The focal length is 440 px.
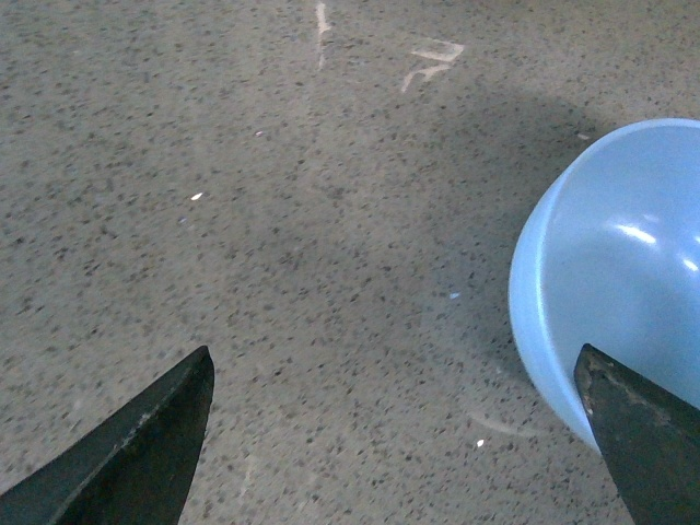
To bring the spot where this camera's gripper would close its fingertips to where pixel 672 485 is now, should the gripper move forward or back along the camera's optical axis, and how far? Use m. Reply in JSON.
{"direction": "back", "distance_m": 0.027}

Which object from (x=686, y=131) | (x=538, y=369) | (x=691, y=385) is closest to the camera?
(x=538, y=369)

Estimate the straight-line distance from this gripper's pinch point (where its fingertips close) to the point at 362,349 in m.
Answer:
0.076

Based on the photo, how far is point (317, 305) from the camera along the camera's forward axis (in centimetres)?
17.7

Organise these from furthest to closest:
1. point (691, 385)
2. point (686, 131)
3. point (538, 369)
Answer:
point (691, 385), point (686, 131), point (538, 369)

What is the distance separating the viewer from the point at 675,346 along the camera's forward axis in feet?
0.661

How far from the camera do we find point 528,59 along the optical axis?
0.223 metres

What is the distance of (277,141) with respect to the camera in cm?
18.8

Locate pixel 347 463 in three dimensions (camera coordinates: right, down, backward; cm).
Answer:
(-0.1, 7.4, -16.6)

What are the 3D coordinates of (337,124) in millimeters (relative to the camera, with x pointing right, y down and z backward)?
(-6, -65, -195)

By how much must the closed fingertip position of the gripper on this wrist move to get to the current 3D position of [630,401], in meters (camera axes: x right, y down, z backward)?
(0.045, 0.004, 0.019)

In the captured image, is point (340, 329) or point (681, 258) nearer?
point (340, 329)

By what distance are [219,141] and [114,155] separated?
4.2 cm

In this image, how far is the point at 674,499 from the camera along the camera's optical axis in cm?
7.4

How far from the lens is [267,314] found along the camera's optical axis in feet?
0.565

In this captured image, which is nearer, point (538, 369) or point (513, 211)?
point (538, 369)

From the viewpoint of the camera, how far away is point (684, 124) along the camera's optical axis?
16.3 cm

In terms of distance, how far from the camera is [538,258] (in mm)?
138

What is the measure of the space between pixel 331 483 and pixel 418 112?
164 mm

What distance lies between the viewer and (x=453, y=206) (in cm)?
19.7

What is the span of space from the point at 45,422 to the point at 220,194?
104 millimetres

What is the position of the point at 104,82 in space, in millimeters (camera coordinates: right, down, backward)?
(-102, -78, -180)

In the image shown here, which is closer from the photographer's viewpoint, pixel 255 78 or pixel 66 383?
pixel 66 383

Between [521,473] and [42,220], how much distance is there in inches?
8.41

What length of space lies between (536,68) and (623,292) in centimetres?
12.1

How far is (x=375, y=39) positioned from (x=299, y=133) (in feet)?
0.210

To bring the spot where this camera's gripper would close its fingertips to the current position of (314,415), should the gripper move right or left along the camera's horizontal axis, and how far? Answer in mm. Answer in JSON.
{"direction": "left", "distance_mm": 22}
